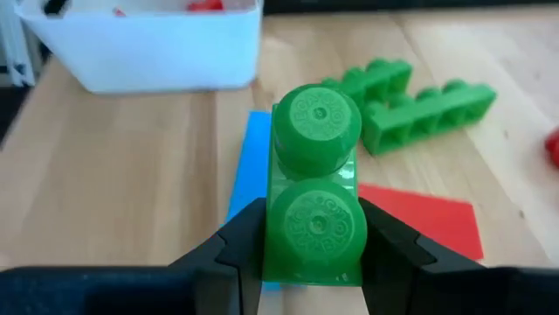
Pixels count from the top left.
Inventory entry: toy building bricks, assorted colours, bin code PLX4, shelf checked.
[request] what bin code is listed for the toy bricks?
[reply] The bin code is PLX4.
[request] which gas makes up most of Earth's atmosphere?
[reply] Nitrogen
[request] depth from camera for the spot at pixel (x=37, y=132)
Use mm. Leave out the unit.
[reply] 253
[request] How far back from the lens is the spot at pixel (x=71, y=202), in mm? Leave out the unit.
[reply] 215
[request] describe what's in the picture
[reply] A black gripper holds a green toy brick above a wooden surface, with blue, red and green pieces and a white container behind it.
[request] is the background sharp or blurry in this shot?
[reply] Blurry, out of focus
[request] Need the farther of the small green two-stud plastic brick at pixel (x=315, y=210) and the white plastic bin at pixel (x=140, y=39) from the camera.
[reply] white plastic bin
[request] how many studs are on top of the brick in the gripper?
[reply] There are two studs on the held brick.
